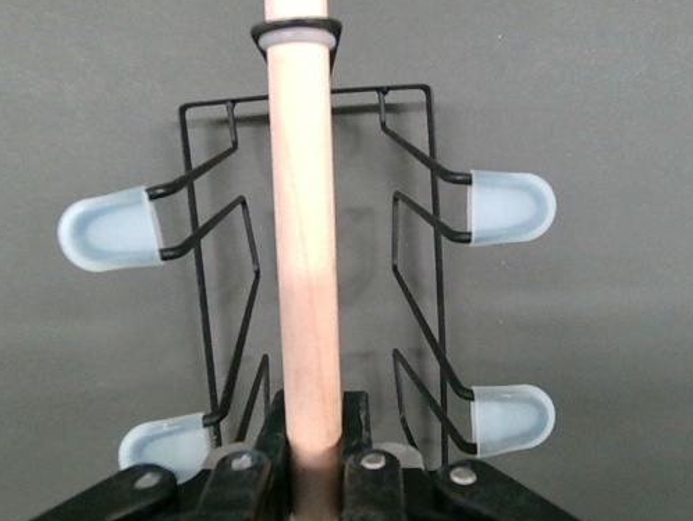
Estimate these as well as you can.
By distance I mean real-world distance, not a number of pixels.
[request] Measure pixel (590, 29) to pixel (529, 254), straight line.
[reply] Approximately 0.136 m.
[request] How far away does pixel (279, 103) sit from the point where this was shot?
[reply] Approximately 0.113 m.
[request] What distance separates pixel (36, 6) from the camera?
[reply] Approximately 0.289 m.
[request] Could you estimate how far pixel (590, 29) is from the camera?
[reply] Approximately 0.306 m.
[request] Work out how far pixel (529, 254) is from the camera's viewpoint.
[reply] Approximately 0.321 m.
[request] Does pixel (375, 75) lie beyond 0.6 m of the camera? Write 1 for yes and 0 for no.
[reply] 0
